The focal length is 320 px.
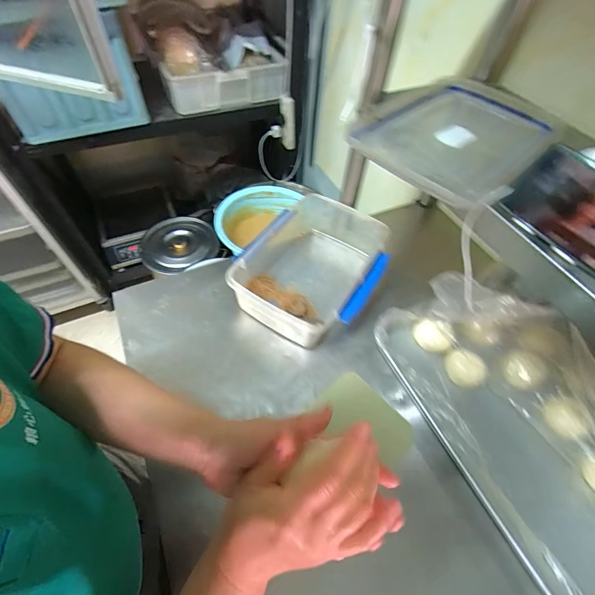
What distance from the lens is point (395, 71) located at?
1.735 feet

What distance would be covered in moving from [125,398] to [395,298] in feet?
1.726

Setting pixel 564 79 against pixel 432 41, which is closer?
pixel 564 79

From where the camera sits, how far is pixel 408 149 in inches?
17.69

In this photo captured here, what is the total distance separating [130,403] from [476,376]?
0.530 m

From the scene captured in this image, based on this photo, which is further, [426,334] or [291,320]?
[426,334]

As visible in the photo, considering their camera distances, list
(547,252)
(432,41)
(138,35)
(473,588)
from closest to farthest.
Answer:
1. (547,252)
2. (473,588)
3. (432,41)
4. (138,35)

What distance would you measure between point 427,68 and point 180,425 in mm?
1042

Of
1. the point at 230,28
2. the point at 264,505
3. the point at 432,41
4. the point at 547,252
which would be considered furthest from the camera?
the point at 230,28

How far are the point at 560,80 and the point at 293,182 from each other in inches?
41.72

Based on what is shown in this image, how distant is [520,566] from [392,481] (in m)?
0.332

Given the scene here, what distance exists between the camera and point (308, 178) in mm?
1451

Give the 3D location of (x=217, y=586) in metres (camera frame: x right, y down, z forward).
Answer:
(-0.057, 0.206, 0.227)

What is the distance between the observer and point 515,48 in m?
0.537

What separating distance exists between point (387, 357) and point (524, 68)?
56.6 centimetres

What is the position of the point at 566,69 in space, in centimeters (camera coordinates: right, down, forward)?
(46.4, -39.3, 54.9)

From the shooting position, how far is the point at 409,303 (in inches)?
25.86

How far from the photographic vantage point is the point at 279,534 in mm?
209

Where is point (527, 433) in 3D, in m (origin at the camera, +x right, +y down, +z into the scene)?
(0.357, 0.211, 0.495)

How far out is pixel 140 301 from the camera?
0.639 metres

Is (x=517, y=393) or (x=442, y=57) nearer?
(x=517, y=393)

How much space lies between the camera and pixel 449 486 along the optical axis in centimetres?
47.9

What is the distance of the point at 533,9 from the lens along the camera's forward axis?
1.612ft
